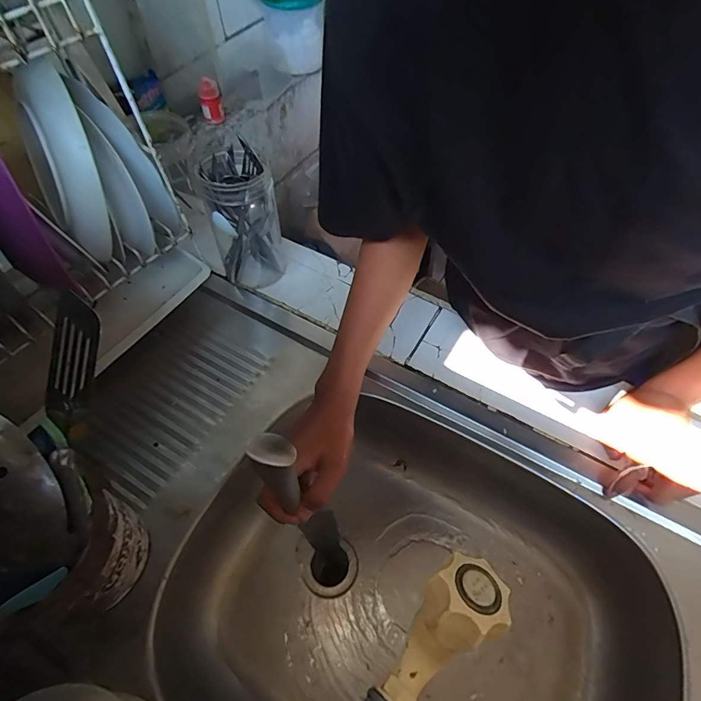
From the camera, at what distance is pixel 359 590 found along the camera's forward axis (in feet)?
1.64

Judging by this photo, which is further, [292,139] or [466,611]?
[292,139]

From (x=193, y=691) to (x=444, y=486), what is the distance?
14.36 inches

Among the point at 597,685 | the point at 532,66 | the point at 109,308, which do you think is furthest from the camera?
the point at 109,308

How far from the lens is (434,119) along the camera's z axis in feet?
0.81

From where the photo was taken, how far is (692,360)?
0.45 metres

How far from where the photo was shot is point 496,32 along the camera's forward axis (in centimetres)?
20.6

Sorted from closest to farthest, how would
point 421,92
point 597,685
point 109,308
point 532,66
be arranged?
1. point 532,66
2. point 421,92
3. point 597,685
4. point 109,308

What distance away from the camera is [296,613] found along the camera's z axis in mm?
493

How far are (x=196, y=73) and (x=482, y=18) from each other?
891 millimetres

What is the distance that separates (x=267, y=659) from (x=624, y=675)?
369mm

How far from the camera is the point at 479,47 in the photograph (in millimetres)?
213

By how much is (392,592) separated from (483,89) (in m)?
0.51

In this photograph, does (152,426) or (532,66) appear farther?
(152,426)

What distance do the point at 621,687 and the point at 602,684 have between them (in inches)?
0.82

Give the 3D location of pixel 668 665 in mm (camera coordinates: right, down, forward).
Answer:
(298, 295, 391)

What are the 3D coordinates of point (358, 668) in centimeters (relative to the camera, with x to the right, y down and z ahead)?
(0.9, 35.3, 46.3)

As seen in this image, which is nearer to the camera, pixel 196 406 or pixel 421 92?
pixel 421 92

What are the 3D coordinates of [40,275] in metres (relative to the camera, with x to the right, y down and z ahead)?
(-0.392, -0.095, 0.527)

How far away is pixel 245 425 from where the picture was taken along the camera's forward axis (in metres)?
0.50

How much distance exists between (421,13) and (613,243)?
18.2cm

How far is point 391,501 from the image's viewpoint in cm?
55.7

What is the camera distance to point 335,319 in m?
0.58
